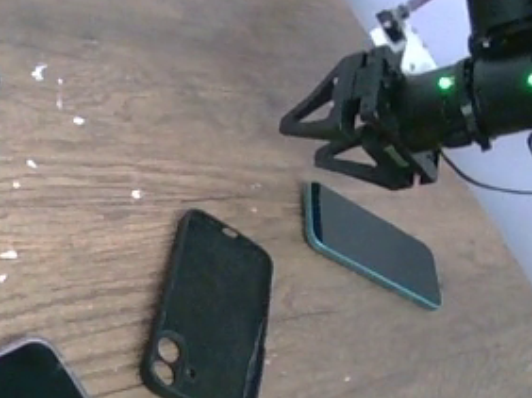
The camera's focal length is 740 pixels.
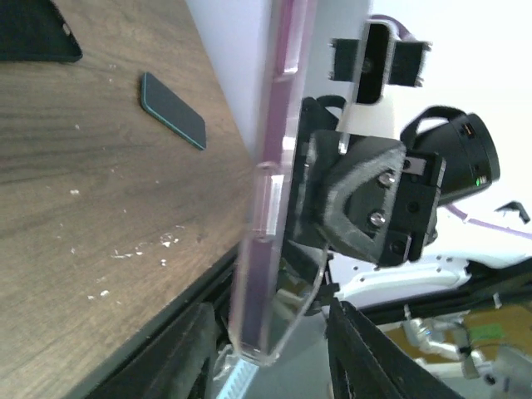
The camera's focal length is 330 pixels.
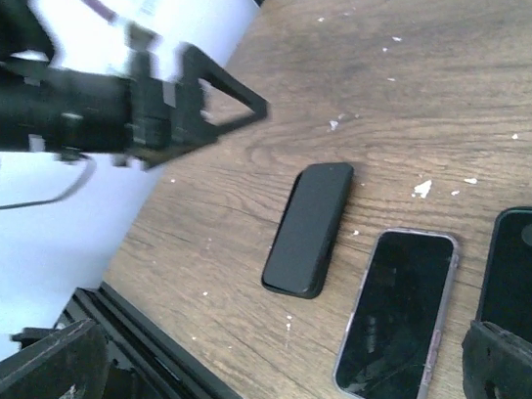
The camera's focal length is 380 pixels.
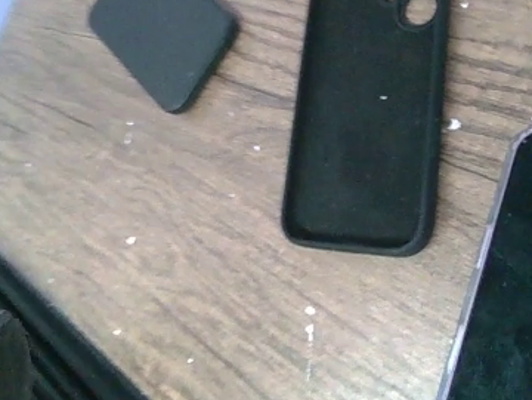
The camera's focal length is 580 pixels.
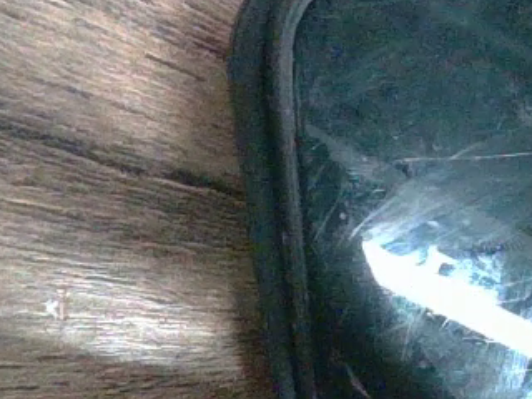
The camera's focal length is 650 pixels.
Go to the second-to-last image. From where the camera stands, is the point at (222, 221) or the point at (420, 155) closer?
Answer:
The nearer one is the point at (420, 155).
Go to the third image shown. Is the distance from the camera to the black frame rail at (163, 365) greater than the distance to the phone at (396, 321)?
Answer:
yep
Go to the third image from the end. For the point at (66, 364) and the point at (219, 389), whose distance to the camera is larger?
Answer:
The point at (219, 389).
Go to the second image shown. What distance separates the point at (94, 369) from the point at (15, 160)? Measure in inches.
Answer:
It comes to 7.8 in.
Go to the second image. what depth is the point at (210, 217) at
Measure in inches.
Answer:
Roughly 20.8 in from the viewpoint.
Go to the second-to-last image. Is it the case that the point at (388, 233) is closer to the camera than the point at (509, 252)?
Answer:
nope
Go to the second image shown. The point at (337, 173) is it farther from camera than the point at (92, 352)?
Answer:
nope
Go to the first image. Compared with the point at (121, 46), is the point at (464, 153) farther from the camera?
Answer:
yep
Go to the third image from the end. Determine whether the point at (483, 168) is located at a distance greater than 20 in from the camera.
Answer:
nope
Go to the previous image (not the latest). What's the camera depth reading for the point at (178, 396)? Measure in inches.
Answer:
Looks like 12.7 in.
